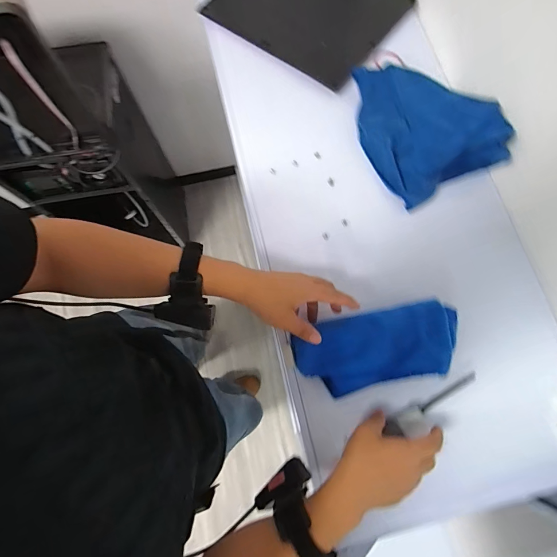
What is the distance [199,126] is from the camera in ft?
4.23

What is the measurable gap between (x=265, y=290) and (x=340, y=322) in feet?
0.41

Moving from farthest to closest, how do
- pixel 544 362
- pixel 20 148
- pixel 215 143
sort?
1. pixel 215 143
2. pixel 20 148
3. pixel 544 362

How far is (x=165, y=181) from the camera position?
1.45m

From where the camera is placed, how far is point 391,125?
517 mm

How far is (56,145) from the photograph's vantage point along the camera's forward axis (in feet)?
2.48

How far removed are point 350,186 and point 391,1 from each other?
0.43m

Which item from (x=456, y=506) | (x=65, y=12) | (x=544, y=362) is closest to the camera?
(x=456, y=506)

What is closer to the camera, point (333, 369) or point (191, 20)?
point (333, 369)

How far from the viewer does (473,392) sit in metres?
0.46

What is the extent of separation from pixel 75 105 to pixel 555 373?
3.267 feet

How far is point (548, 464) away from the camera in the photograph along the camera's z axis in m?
0.42

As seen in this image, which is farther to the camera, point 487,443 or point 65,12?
point 65,12

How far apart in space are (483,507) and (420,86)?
1.973 ft

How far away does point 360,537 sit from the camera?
418 mm

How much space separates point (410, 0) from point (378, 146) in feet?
1.21

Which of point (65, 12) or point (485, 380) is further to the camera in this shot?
point (65, 12)

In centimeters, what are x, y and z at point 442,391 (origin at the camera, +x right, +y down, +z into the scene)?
(22.1, 15.2, 44.6)

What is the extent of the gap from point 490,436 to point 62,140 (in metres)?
0.98

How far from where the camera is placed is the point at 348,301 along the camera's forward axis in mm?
415

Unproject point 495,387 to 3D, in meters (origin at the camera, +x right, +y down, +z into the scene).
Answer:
(0.298, 0.149, 0.455)

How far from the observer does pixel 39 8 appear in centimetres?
82.5

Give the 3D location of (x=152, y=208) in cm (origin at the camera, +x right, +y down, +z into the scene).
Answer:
(-37.9, -21.0, 99.7)
